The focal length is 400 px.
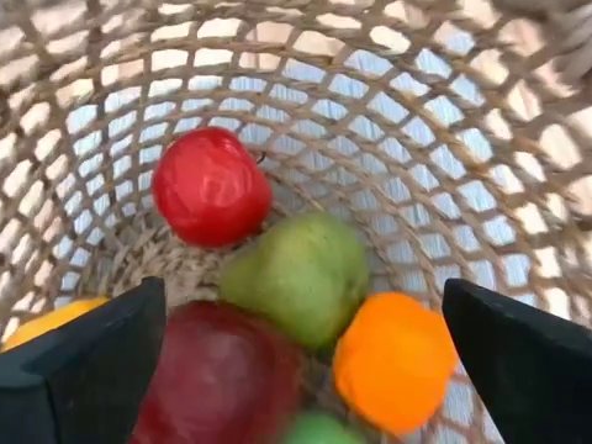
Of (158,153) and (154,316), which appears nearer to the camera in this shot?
(154,316)

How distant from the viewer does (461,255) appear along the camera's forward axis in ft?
0.800

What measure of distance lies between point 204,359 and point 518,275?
0.168 metres

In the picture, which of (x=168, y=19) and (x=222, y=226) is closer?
(x=168, y=19)

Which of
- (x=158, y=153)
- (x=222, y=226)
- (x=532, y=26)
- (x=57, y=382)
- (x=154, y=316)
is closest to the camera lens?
(x=57, y=382)

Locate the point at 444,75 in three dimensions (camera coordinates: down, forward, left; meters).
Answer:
(-0.073, 0.203, -0.074)

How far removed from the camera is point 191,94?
25.4 cm

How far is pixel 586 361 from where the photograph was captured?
0.219ft

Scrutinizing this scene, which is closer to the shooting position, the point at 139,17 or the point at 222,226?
the point at 139,17

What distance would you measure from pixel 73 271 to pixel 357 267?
0.216m

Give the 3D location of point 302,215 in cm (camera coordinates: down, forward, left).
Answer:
(-0.4, 24.0, -0.4)

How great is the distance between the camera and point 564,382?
71 millimetres

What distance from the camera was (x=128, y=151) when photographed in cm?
27.9

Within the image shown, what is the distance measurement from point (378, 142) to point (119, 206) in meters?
0.200

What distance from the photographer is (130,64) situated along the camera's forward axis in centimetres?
21.7

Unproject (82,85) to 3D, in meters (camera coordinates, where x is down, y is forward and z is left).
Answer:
(-0.074, 0.211, 0.116)

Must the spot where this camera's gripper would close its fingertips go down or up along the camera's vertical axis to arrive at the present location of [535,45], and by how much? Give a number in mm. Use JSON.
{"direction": "up", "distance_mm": 81}

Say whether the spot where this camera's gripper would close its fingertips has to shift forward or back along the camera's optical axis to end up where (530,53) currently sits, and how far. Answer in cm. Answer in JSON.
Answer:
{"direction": "forward", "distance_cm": 3.8}

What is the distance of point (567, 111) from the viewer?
0.492ft

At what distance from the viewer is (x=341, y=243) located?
8.98 inches

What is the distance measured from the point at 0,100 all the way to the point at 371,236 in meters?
0.222

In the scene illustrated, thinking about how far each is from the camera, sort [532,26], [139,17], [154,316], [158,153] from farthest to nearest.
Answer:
[158,153] > [139,17] > [532,26] > [154,316]

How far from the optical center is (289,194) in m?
0.299

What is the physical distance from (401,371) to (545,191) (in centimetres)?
10.7

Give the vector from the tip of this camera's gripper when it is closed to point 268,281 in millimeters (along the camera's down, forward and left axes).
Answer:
(13, 108, 20)

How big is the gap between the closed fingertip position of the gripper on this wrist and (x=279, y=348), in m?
0.095

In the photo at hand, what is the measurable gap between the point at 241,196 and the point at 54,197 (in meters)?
0.124
